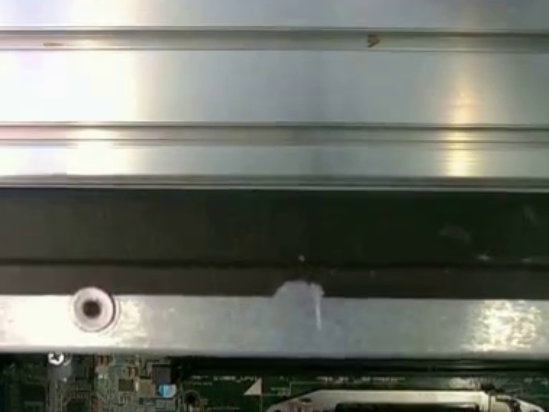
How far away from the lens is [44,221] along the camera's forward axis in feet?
0.201

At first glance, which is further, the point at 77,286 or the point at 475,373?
the point at 475,373

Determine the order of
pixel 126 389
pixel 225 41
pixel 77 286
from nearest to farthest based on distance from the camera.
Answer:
pixel 77 286
pixel 126 389
pixel 225 41

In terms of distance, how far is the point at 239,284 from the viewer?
63 mm

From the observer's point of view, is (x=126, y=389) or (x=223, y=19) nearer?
(x=126, y=389)

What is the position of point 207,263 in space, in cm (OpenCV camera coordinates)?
(-0.7, 0.6, 6.3)

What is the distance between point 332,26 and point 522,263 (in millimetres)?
193

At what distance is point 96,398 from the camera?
0.206m

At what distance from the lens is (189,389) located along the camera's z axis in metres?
0.209

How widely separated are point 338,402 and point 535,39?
0.554 ft

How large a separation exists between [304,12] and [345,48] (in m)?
0.022

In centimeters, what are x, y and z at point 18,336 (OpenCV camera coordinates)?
(-2.9, 1.5, 6.2)

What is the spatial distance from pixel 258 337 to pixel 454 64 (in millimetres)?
209

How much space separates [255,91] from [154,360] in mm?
113

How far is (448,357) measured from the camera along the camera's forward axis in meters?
0.066

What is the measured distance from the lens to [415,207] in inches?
2.56

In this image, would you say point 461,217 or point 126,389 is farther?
point 126,389

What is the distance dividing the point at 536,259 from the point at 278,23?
0.194 meters

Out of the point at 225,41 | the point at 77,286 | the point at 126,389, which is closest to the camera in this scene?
the point at 77,286

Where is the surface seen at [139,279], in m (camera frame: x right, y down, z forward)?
(-0.015, 0.008, 0.063)

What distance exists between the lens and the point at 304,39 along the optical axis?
9.49 inches

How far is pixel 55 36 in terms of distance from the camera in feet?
0.753

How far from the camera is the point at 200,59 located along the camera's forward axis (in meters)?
0.234
